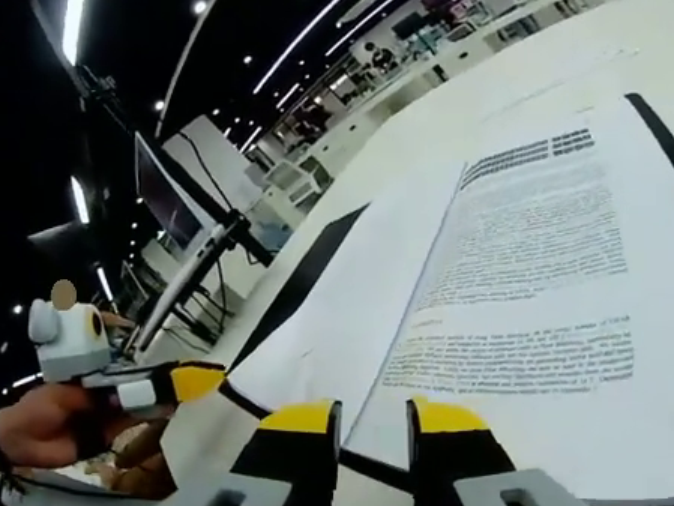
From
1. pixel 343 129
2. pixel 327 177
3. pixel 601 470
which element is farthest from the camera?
pixel 327 177

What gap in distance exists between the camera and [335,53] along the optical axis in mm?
5207

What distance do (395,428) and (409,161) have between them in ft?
1.407

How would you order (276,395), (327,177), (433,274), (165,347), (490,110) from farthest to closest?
(327,177)
(165,347)
(490,110)
(276,395)
(433,274)

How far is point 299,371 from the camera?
0.824 feet

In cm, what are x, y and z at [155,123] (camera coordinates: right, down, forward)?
(-265.9, -186.6, 378.2)

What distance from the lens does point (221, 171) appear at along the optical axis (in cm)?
442.2

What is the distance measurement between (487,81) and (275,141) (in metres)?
5.270

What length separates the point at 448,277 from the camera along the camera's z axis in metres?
0.198

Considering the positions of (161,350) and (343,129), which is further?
(343,129)

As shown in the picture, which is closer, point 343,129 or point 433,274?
point 433,274

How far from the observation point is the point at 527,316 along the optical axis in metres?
0.128

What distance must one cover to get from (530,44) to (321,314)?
0.816m

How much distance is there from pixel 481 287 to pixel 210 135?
522.0 cm

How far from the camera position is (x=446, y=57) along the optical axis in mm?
1891

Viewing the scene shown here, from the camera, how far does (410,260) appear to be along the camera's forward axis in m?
0.251

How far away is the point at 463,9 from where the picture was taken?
3.295 meters

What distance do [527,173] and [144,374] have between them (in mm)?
361

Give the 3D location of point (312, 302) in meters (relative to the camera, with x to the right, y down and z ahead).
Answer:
(-0.026, 0.054, 0.342)

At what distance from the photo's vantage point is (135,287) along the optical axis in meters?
1.325

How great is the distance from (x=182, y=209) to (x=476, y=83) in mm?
677

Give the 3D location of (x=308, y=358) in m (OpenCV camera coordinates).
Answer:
(-0.025, 0.088, 0.256)

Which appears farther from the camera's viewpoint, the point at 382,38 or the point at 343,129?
the point at 382,38
